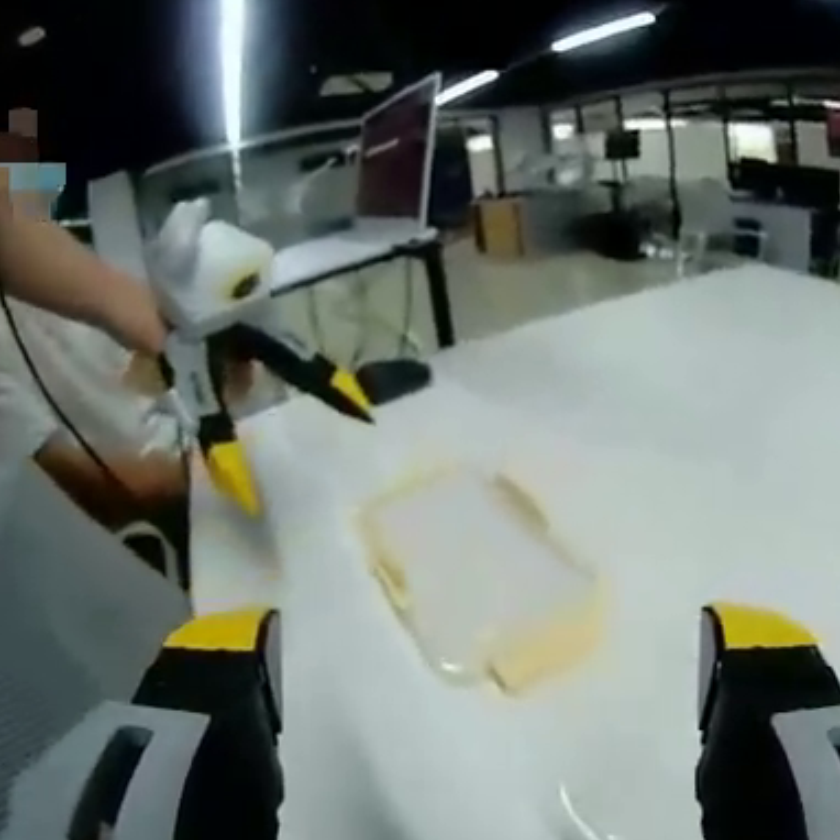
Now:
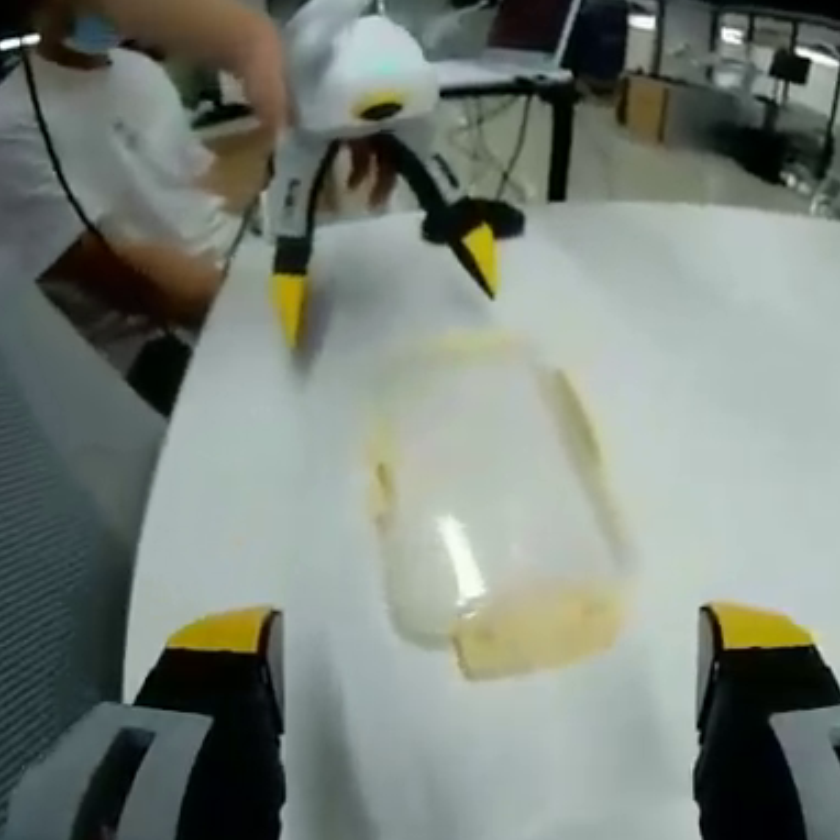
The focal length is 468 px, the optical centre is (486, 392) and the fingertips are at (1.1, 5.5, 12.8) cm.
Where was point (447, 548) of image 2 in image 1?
[459, 616]
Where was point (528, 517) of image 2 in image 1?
[511, 581]
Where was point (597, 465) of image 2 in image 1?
[547, 527]
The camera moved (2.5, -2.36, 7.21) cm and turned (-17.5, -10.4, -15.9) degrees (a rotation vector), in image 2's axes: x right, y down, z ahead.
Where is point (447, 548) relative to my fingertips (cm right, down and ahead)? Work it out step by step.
Same point in image 1: (459, 616)
Lens distortion: too large to triangulate
Depth by eye: about 19.8 cm
Right of the camera: about -1.7 cm
Down from the camera: about 6.9 cm
Offset = (right, down, depth) - fingertips = (-1.7, 6.9, 19.8) - (1.1, 5.5, 12.8) = (-2.8, 1.4, 7.0) cm
Would closing now pinch that exact spot? no
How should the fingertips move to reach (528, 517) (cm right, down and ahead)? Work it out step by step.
Same point in image 1: (511, 581)
Lens distortion: too large to triangulate
Depth by eye: about 21.1 cm
Right of the camera: about 2.0 cm
Down from the camera: about 5.8 cm
Offset = (right, down, depth) - fingertips = (2.0, 5.8, 21.1) - (1.1, 5.5, 12.8) = (0.9, 0.3, 8.3) cm
Would closing now pinch that exact spot? no
